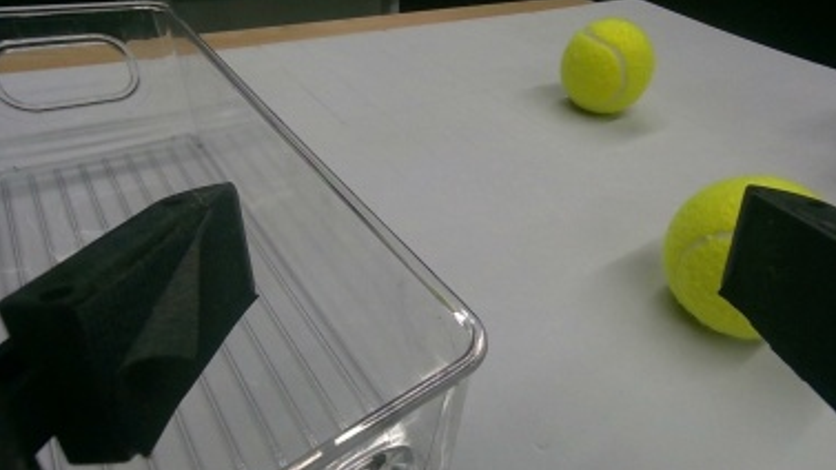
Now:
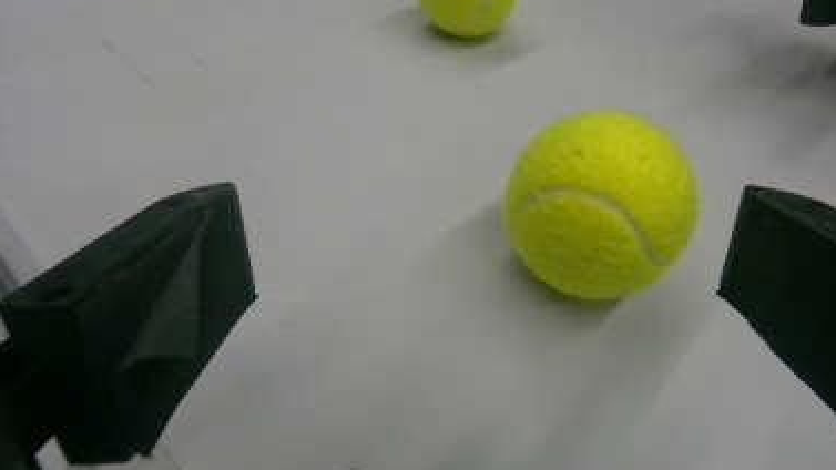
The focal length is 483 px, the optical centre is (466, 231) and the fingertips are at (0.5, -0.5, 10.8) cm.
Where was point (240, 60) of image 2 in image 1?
[413, 114]
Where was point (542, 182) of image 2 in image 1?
[713, 227]
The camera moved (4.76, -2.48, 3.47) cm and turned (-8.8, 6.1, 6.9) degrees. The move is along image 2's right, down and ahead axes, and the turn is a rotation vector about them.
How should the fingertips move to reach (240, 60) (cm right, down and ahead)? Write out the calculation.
Match in image 1: (413, 114)
Lens distortion: small
Corrected for the turn = (413, 114) rotated by (8.8, -6.1, -6.9) degrees = (337, 40)
Disparity in x = 337 - 240 = 97 px
Pixels from centre = 337 - 466 = -129 px
Depth = (focal length · move right - pixels from centre · move ahead) / disparity = (483 · 4.76 - (-129) · 3.47) / 97 = (2299.08 - (-447.63)) / 97 = 2746.71 / 97 = 28.3 cm
Right of the camera = (x - centre x) · depth / focal length = (240 - 466) · 28.3 / 483 = -13.2 cm
Down from the camera = (y - centre y) · depth / focal length = (60 - 231) · 28.3 / 483 = -10.0 cm
Offset = (right, down, depth) - fingertips = (-13.2, -10.0, 28.3) - (0.5, -0.5, 10.8) = (-13.7, -9.5, 17.5) cm
If I closed now, would that point be between the fingertips? no
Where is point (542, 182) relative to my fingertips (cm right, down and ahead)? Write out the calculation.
Match in image 1: (713, 227)
Lens distortion: small
Corrected for the turn = (713, 227) rotated by (8.8, -6.1, -6.9) degrees = (648, 128)
Disparity in x = 648 - 542 = 106 px
Pixels from centre = 648 - 466 = 182 px
Depth = (focal length · move right - pixels from centre · move ahead) / disparity = (483 · 4.76 - 182 · 3.47) / 106 = (2299.08 - 631.54) / 106 = 1667.54 / 106 = 15.7 cm
Right of the camera = (x - centre x) · depth / focal length = (542 - 466) · 15.7 / 483 = 2.5 cm
Down from the camera = (y - centre y) · depth / focal length = (182 - 231) · 15.7 / 483 = -1.6 cm
Offset = (right, down, depth) - fingertips = (2.5, -1.6, 15.7) - (0.5, -0.5, 10.8) = (2.0, -1.1, 4.9) cm
If I closed now, would that point be between the fingertips? no
